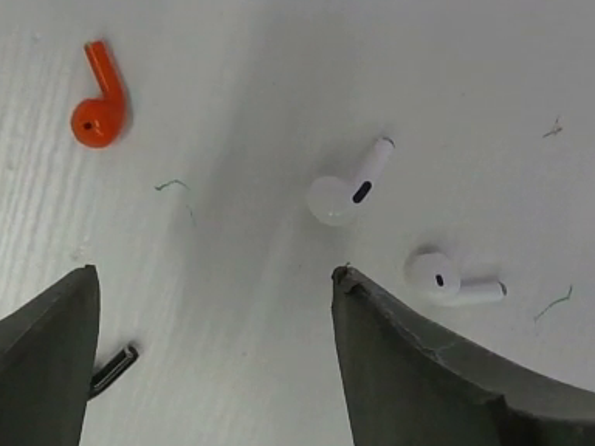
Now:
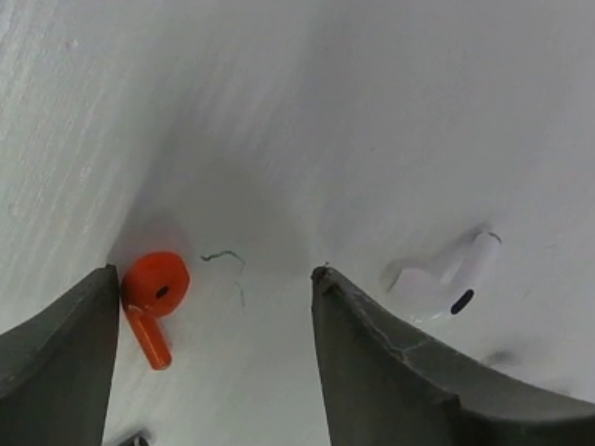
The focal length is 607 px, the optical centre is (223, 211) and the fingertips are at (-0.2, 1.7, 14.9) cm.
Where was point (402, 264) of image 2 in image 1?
[317, 173]
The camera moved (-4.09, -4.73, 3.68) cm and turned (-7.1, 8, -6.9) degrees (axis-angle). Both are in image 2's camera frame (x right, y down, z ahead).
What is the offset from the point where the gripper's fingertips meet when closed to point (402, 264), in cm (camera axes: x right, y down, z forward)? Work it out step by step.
Same point in image 1: (317, 173)
Lens distortion: small
Without the rotation = (317, 173) rotated by (7.1, -8, 6.9) degrees = (241, 104)
Shift in x = 241 - 402 = -161 px
Pixels from centre = 241 - 223 = 18 px
Depth = (focal length * move right - pixels from centre * move ahead) / shift = (607 * (-4.09) - 18 * 3.68) / (-161) = (-2482.63 - 66.24) / (-161) = -2548.87 / (-161) = 15.8 cm
Right of the camera = (x - centre x) * depth / focal length = (402 - 223) * 15.8 / 607 = 4.7 cm
Down from the camera = (y - centre y) * depth / focal length = (264 - 211) * 15.8 / 607 = 1.4 cm
From the fingertips = (right, down, depth) - fingertips = (4.7, 1.4, 15.8) - (-0.2, 1.7, 14.9) = (4.9, -0.3, 0.9) cm
Would closing now pinch that exact spot? maybe
